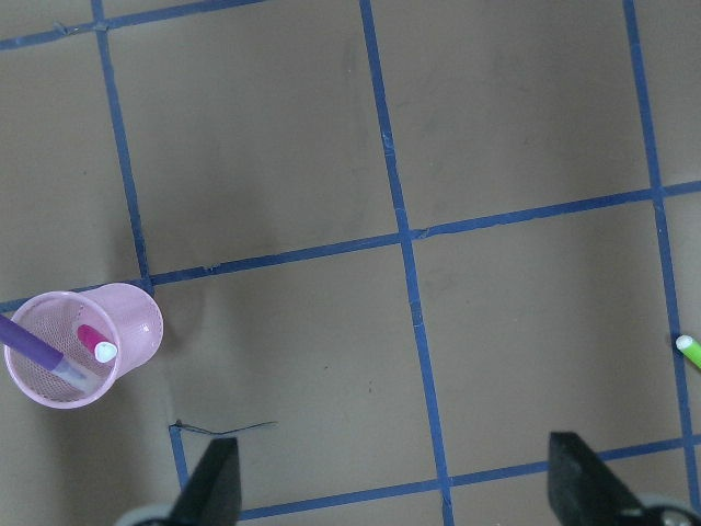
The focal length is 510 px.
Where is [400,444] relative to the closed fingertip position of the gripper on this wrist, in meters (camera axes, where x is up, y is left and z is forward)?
(-0.116, -0.034, 0.329)

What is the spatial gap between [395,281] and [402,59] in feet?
0.671

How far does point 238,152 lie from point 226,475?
1.262 feet

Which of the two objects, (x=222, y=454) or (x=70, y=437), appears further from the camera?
(x=70, y=437)

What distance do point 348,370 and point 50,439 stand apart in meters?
0.297

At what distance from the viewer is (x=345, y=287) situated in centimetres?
48.1

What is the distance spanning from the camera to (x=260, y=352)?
1.591 feet

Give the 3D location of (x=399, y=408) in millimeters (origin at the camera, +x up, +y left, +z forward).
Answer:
(-139, -44, 487)

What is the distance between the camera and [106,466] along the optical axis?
492 millimetres

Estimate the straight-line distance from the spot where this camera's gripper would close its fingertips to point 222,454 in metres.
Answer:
0.054

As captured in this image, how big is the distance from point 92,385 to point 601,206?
0.476 meters

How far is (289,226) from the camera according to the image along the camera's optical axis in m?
0.478

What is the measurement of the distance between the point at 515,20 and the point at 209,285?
375 millimetres

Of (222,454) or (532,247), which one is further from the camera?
(532,247)

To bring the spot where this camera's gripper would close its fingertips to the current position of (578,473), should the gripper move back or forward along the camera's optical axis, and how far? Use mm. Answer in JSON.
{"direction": "back", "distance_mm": 36}

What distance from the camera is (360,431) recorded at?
48.9cm

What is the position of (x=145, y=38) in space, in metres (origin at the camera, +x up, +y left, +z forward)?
(0.207, 0.191, 0.468)

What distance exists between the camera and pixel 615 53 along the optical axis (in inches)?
18.41

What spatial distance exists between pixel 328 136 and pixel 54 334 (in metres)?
0.298

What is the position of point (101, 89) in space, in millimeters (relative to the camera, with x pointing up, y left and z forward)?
(161, 233, 471)

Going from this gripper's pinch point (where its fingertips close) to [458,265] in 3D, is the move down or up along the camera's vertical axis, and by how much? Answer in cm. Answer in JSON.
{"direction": "up", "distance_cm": 5.5}

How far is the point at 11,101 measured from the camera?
472mm

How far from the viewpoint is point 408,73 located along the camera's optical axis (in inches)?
18.49

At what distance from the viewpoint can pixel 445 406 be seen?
19.18 inches
